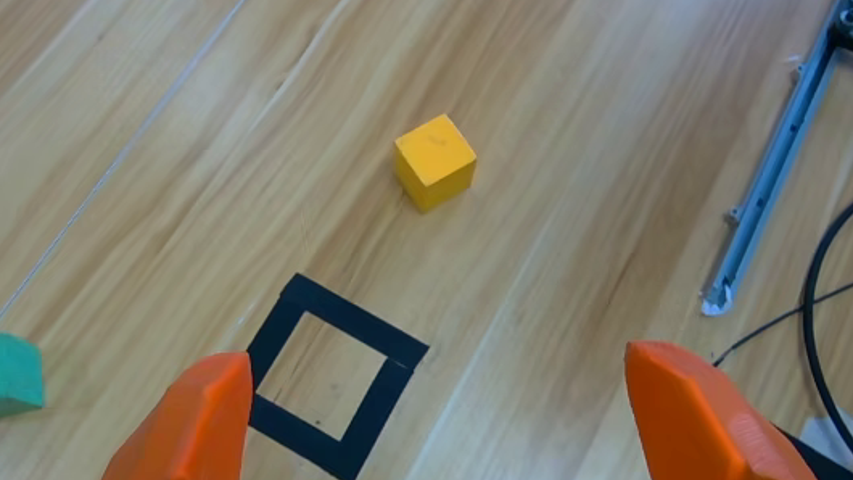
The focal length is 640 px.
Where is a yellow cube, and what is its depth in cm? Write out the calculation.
Location: (436, 160)
Edge pixels: (416, 130), (453, 196)
Size in the image = sqrt((453 - 416)**2 + (196 - 130)**2) = 76 px
Physical size ~ 5.0 cm
Distance from the camera = focal length * physical size / size in the image = 640 * 5.0 / 76 = 42.1 cm
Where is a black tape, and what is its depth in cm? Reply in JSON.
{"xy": [340, 458], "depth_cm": 39.4}
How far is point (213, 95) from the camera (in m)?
0.459
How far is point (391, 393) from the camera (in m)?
0.405
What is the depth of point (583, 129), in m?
0.458
